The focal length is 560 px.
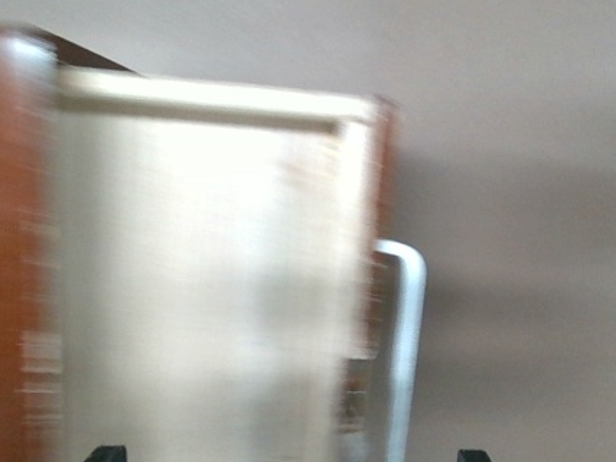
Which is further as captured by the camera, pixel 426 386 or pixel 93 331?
pixel 426 386

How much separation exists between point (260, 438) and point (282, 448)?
1.6 centimetres

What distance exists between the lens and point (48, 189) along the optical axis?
0.885 feet

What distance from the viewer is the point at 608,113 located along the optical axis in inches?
18.04

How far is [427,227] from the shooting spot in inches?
18.53

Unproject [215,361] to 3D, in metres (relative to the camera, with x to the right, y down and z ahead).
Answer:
(-0.061, 0.086, 0.368)

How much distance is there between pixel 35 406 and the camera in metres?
0.277

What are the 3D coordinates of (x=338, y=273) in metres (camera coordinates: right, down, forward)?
(0.018, 0.025, 0.325)

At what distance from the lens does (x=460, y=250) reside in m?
0.473

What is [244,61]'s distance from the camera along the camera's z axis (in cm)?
45.3

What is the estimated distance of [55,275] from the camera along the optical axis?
0.296 metres

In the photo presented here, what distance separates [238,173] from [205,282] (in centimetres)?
7.2

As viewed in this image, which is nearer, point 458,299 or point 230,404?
point 230,404

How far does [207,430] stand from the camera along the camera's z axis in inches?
14.75

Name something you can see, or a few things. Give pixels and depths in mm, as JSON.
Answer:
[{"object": "tray", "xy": [202, 331], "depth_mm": 365}]

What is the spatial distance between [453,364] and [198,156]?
29.1 cm

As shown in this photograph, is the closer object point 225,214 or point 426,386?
point 225,214

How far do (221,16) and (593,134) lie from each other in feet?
1.050
